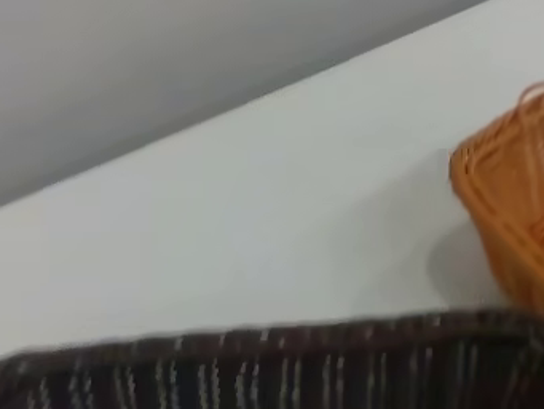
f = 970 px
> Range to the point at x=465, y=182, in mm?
Depth: 552 millimetres.
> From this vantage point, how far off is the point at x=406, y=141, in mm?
I'd estimate 721 millimetres.
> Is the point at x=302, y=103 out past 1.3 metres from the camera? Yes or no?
no
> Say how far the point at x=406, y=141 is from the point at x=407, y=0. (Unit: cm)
The distance is about 15.0 centimetres.
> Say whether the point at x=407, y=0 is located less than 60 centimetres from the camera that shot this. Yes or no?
no
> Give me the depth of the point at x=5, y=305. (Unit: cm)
The camera is 62.5 centimetres from the point at x=5, y=305.
